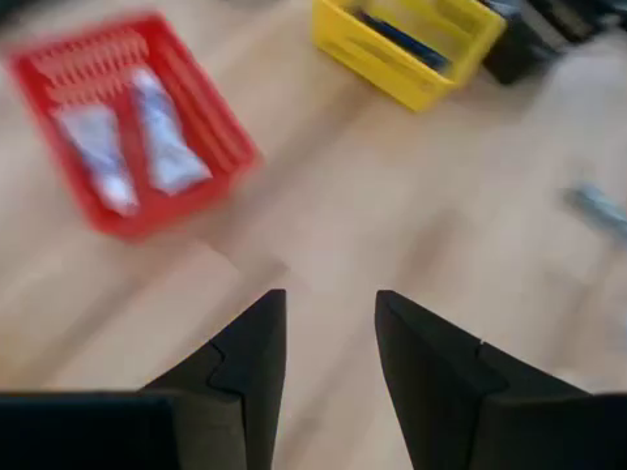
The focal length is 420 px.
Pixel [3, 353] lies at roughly 0.25 m from the camera.
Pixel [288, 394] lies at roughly 0.28 m from the camera.
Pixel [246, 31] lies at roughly 0.40 m from the camera.
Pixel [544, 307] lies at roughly 0.35 m from the camera.
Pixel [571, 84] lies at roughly 0.47 m from the camera.
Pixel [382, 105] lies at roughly 0.40 m from the camera.
